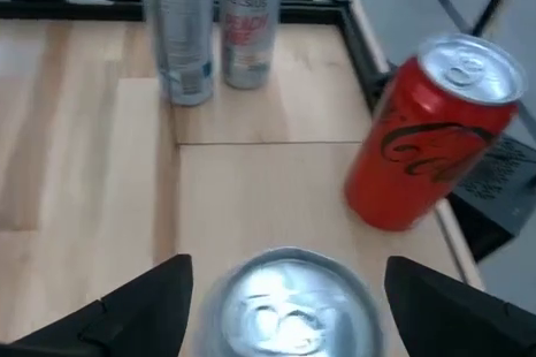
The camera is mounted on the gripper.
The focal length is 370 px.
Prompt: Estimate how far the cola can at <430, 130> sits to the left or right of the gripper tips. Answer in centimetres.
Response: 7.8cm to the right.

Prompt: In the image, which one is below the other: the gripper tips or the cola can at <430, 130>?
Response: The gripper tips.

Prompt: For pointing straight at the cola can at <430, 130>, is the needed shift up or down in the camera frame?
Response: Up.

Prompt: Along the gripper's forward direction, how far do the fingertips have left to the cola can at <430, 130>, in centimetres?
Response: 9.6cm.

